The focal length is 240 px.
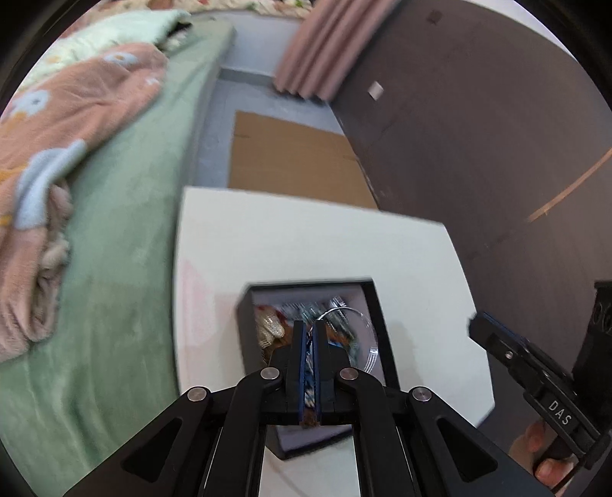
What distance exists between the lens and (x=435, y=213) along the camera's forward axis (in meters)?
0.77

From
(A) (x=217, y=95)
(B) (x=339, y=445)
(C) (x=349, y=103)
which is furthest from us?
(C) (x=349, y=103)

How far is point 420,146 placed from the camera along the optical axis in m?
0.81

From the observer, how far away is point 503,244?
1.748 feet

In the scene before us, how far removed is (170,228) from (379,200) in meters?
1.01

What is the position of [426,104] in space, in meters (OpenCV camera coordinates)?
(0.502, -0.683, 0.732)

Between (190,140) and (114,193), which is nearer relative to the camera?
(114,193)

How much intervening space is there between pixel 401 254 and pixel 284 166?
2.586 feet

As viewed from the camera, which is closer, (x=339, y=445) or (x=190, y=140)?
(x=339, y=445)

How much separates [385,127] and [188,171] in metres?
1.03

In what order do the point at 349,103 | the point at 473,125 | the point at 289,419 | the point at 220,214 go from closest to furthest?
1. the point at 289,419
2. the point at 220,214
3. the point at 473,125
4. the point at 349,103

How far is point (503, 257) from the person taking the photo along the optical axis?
21.03 inches

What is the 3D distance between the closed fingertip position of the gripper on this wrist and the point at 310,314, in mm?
67

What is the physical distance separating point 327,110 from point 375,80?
0.47 metres

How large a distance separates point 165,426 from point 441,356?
12.52 inches

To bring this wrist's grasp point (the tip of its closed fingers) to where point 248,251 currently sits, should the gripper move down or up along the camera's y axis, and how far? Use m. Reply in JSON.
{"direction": "up", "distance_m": 0.048}

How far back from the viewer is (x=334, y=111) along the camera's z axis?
1376 mm

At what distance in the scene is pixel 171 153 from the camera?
9.39 inches

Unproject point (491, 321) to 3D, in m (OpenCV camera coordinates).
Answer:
(0.124, 0.038, 0.121)

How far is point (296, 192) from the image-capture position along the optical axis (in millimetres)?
897

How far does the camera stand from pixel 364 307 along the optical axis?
0.19 meters

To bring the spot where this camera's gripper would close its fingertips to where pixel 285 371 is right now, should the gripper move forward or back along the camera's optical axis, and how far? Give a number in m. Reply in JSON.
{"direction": "back", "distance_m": 0.048}

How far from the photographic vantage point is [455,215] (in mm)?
696

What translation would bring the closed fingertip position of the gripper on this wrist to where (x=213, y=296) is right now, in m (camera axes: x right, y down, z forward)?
(-0.079, -0.009, 0.055)

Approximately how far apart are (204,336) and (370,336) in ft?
0.44

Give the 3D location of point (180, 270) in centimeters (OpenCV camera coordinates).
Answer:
(-10.9, 0.4, 18.1)

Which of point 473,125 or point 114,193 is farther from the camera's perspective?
point 473,125
